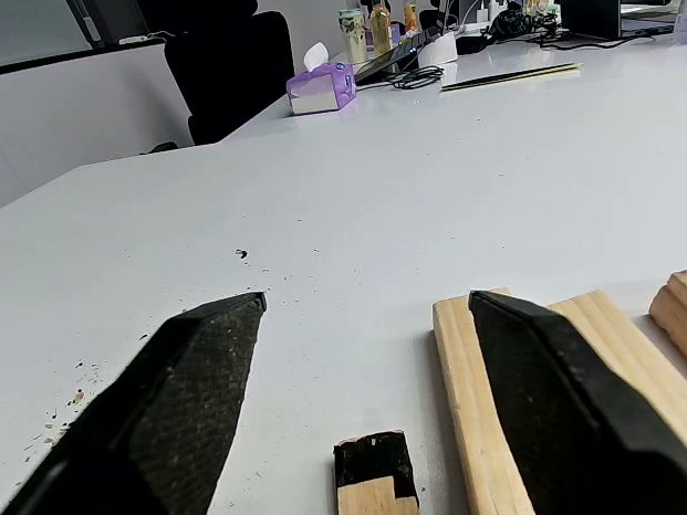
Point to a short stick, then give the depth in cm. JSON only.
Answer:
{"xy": [371, 485], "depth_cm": 10.4}

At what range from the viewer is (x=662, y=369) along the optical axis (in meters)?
0.114

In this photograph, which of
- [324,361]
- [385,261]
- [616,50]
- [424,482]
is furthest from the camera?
[616,50]

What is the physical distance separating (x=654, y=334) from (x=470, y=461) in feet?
0.367

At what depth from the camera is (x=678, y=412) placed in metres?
0.102

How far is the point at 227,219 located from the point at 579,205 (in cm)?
30.1

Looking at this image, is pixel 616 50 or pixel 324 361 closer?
pixel 324 361

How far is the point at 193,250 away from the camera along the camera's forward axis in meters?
0.292

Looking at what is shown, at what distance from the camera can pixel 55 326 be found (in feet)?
0.762

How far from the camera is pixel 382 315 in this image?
183mm

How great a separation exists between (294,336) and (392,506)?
99 mm

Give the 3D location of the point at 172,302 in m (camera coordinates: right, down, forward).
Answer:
(-0.117, 0.031, 0.232)

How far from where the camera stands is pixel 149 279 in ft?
0.863

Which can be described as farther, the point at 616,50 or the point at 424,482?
the point at 616,50

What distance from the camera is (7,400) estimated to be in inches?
7.12

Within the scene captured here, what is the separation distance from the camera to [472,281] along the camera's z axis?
19.4 cm

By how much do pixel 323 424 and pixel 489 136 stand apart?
377 mm

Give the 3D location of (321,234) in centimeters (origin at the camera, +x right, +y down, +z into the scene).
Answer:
(-1.8, -1.8, 27.7)
